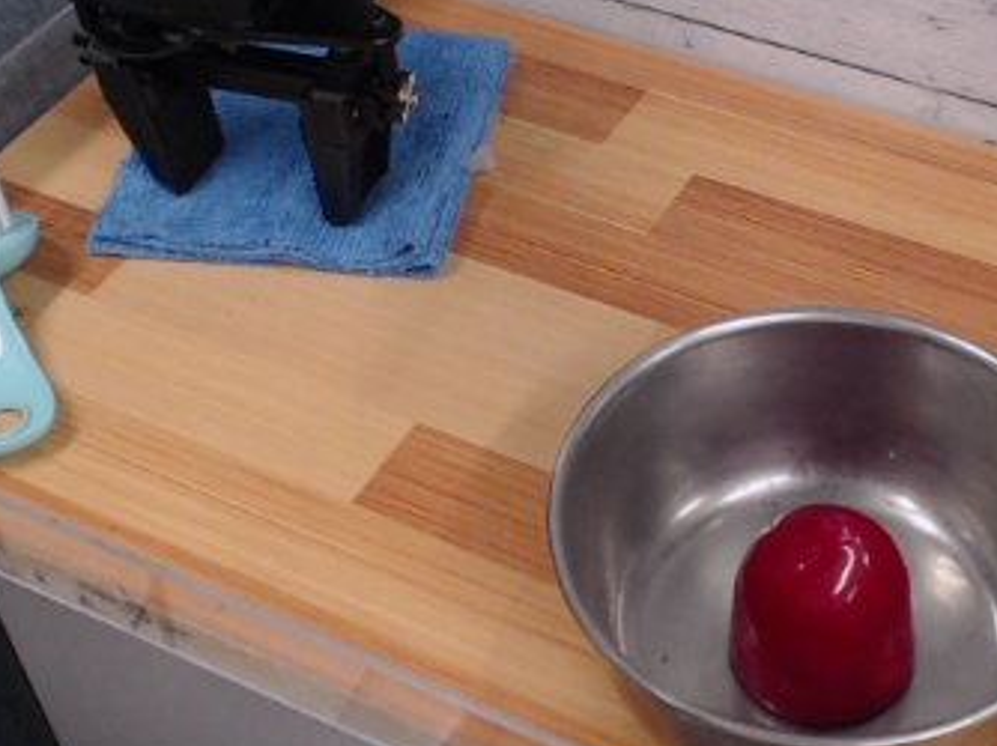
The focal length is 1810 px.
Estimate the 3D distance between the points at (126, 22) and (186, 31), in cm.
3.1
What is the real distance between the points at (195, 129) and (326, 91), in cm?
7.2
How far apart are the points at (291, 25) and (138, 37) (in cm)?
5.5
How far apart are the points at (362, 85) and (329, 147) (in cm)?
2.0
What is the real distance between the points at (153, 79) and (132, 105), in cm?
1.0
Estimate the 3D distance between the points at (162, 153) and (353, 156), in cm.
6.5
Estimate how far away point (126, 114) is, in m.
0.515
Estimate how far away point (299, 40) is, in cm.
47.8
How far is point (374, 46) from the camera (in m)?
0.474
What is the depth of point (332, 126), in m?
0.490
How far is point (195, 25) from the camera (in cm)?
48.3
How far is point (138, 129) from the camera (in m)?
0.518
